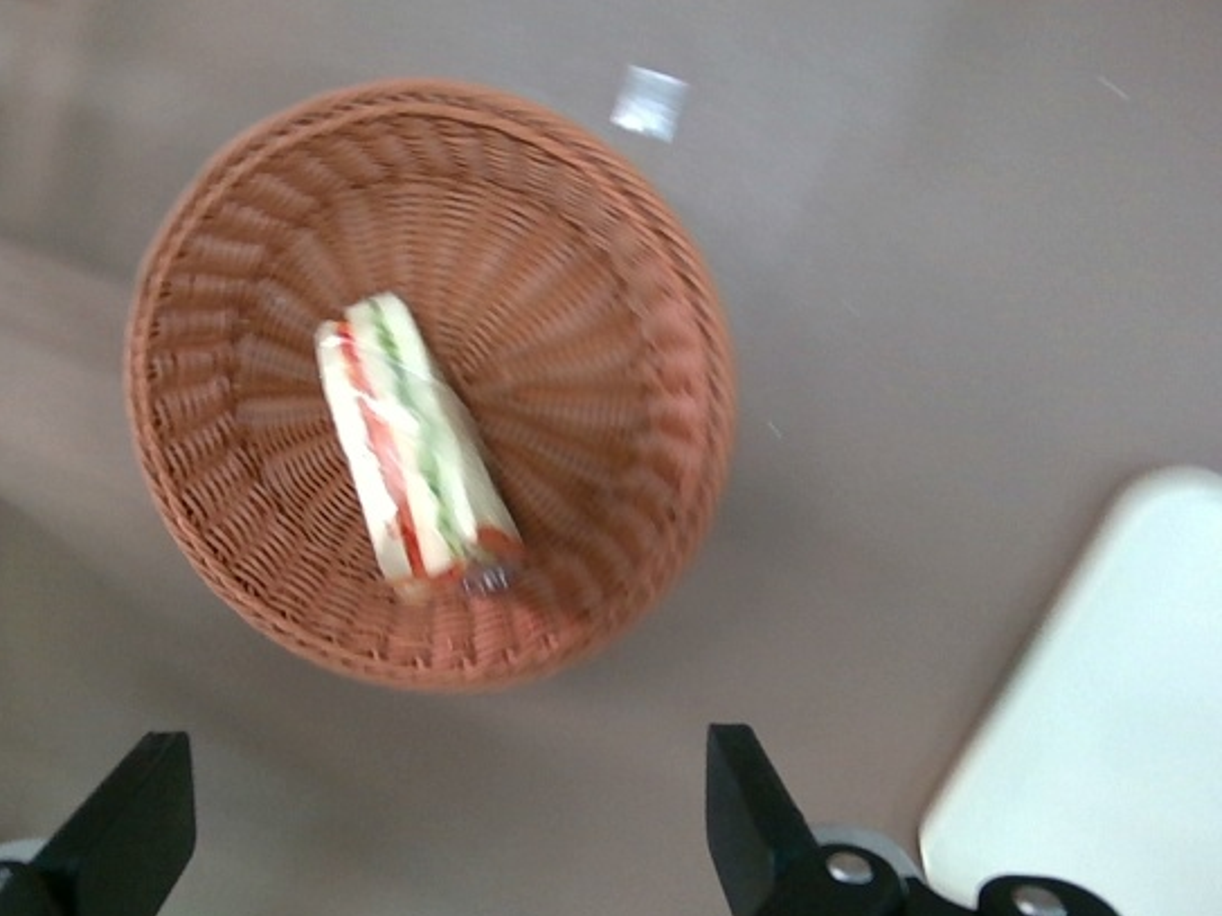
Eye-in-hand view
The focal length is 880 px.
* **proximity winner the basket vs the sandwich:** the sandwich
* **true width of the basket:** 29.3 centimetres
* **breadth of the sandwich:** 5.9 centimetres
